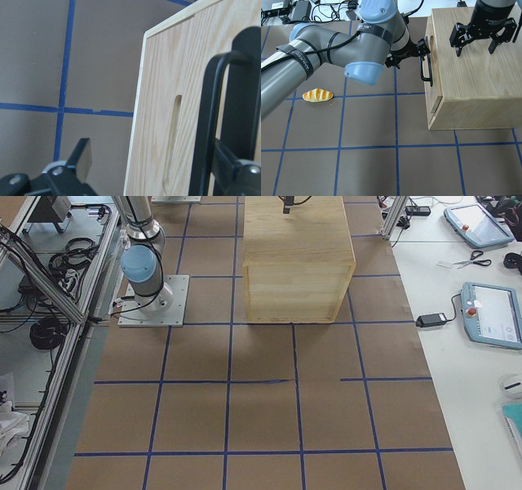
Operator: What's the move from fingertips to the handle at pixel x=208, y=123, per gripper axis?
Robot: Right by 4.0cm; up by 2.7cm; back by 2.3cm
